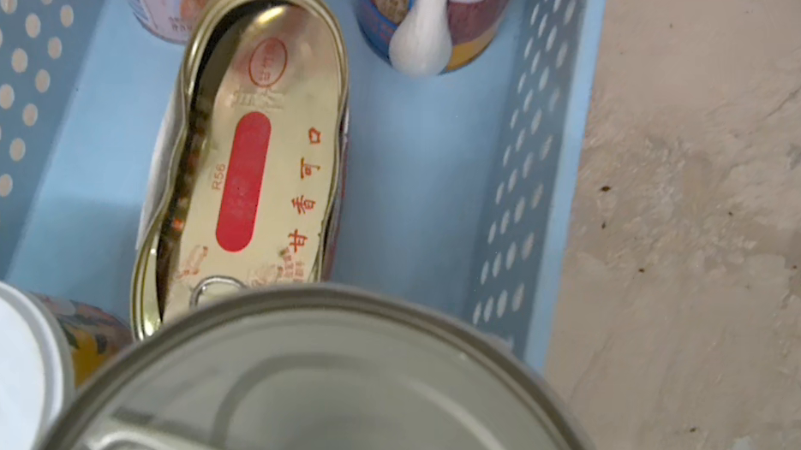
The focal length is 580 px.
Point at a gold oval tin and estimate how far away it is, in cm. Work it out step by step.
Pixel: (265, 39)
Edge pixels: (158, 150), (341, 179)
Size in the image = sqrt((341 - 158)^2 + (179 - 150)^2) = 185 px
True size: about 6.9 cm
Depth = focal length * true size / size in the image = 580 * 6.9 / 185 = 21.6 cm
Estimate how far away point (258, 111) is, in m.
0.22
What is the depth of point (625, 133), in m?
0.25
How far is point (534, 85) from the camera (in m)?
0.21
